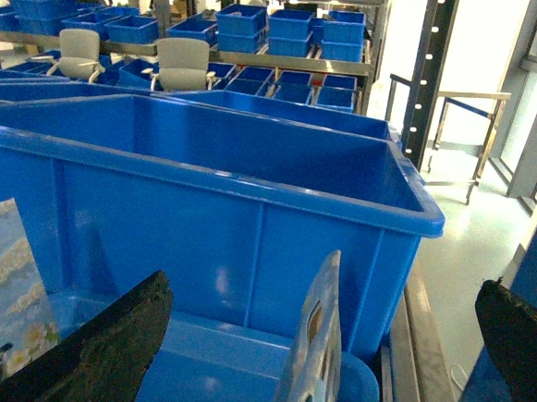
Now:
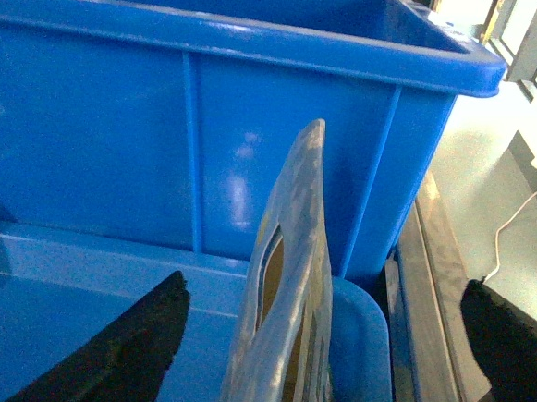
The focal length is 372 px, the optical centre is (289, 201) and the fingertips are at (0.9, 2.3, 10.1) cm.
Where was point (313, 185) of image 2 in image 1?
[335, 283]
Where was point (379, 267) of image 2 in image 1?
[374, 348]
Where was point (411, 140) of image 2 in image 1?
[392, 263]
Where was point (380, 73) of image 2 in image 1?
[371, 221]
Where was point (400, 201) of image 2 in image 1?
[387, 304]
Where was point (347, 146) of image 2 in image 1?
[352, 263]
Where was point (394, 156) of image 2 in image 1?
[381, 273]
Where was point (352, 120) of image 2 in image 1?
[355, 247]
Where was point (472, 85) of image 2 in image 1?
[427, 231]
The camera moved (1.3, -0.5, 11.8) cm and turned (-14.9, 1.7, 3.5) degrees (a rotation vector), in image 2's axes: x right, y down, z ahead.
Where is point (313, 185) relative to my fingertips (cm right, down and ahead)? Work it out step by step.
In image 1: (335, 283)
Lens distortion: small, but the parallax is too slight for a reliable depth
Depth by eye ≈ 9.2 cm
Right of the camera = (x − centre x) × depth ÷ focal length = (313 − 289) × 9.2 ÷ 372 = 0.6 cm
Down from the camera = (y − centre y) × depth ÷ focal length = (185 − 201) × 9.2 ÷ 372 = -0.4 cm
Offset = (right, down, depth) − fingertips = (0.6, -0.4, 9.2) − (0.9, 2.3, 10.1) = (-0.3, -2.7, -0.9) cm
Would the fingertips close on that exact spot? no
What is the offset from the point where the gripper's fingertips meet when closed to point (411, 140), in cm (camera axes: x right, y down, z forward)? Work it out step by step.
In image 1: (392, 263)
Lens distortion: small
With the camera's turn undone = (392, 263) rotated by (14.9, -1.7, -3.5) degrees = (380, 160)
Parallax in x = 380 − 411 = -31 px
Pixels from centre = 380 − 289 = 91 px
Depth = (focal length × move right − pixels from centre × move ahead) ÷ parallax = (372 × 1.3 − 91 × 11.8) ÷ (-31) = (483.6 − 1073.8) ÷ (-31) = -590.2 ÷ (-31) = 19.0 cm
Right of the camera = (x − centre x) × depth ÷ focal length = (411 − 289) × 19.0 ÷ 372 = 6.2 cm
Down from the camera = (y − centre y) × depth ÷ focal length = (140 − 201) × 19.0 ÷ 372 = -3.1 cm
Offset = (right, down, depth) − fingertips = (6.2, -3.1, 19.0) − (0.9, 2.3, 10.1) = (5.3, -5.4, 8.9) cm
Would the fingertips close on that exact spot? no
